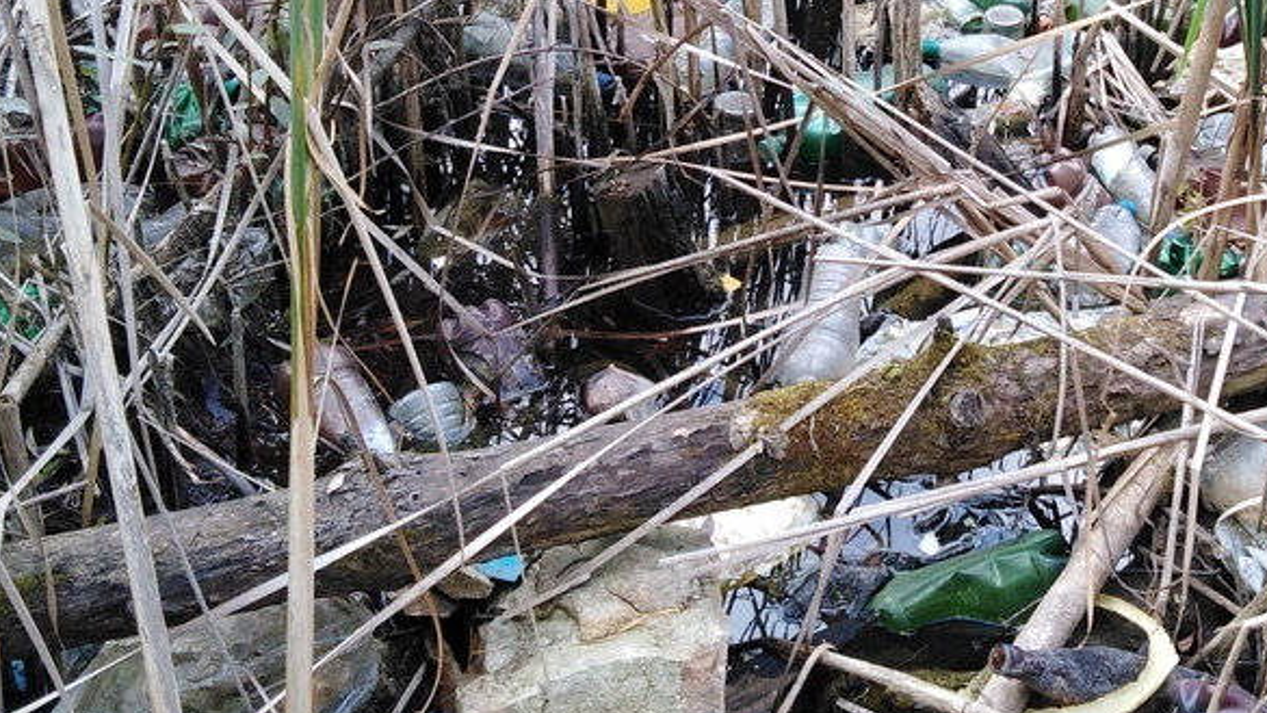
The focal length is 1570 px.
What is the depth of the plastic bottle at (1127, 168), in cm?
242.0
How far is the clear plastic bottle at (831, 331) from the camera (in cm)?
207.6
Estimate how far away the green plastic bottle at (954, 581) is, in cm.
175.1
